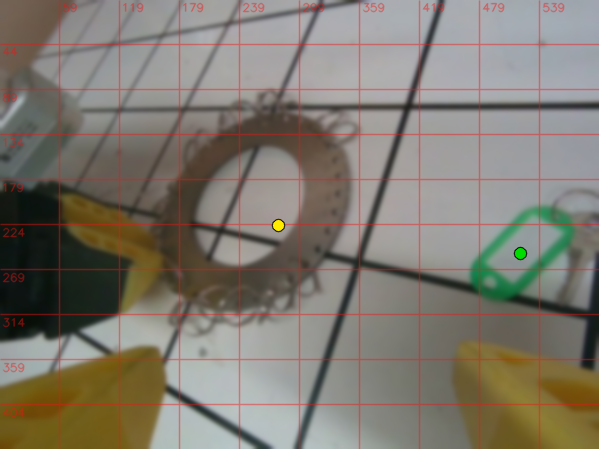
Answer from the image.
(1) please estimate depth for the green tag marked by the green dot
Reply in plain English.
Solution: 6.3 inches.
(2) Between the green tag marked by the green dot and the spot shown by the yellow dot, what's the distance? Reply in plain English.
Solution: I get 5.0 inches.
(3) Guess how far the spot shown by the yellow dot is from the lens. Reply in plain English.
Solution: Roughly 8.9 inches.
